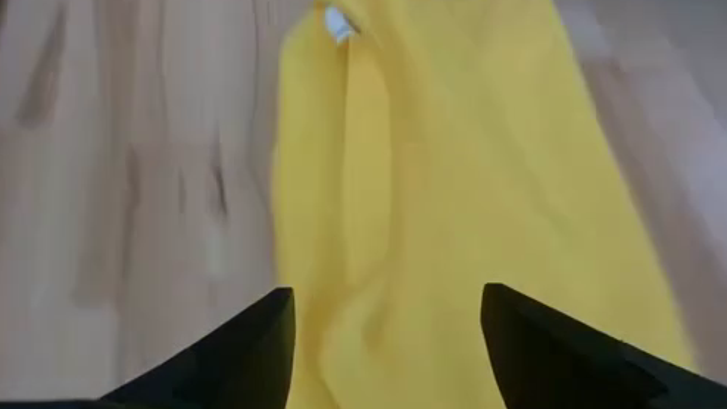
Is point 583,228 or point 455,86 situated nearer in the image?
point 583,228

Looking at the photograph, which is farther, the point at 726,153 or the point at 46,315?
the point at 726,153

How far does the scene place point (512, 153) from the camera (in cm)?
28.1

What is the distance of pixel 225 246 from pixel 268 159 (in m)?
0.057

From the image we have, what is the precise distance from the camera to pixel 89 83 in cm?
29.1

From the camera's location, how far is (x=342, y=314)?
0.755ft

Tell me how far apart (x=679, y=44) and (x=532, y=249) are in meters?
0.196

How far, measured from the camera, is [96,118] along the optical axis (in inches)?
10.96

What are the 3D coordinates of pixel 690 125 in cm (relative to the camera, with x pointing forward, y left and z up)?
(29.8, -19.8, 4.7)

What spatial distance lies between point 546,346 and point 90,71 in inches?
12.46

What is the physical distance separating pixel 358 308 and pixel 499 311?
0.474 feet

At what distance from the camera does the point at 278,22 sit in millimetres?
324

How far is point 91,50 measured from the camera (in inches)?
11.96

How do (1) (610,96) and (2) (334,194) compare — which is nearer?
(2) (334,194)

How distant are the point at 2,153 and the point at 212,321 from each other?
0.538 feet

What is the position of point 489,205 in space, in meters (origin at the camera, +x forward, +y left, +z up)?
(0.264, -0.068, -0.001)

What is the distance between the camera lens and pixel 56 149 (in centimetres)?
26.7

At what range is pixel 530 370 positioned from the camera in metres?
0.082

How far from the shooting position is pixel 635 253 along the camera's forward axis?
0.835 feet

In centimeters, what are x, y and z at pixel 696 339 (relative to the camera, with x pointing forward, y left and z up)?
(23.4, -16.1, -6.6)

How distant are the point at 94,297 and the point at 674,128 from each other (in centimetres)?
34.0

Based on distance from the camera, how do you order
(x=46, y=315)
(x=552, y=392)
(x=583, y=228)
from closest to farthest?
(x=552, y=392)
(x=46, y=315)
(x=583, y=228)

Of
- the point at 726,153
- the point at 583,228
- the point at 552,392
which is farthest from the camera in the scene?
the point at 726,153
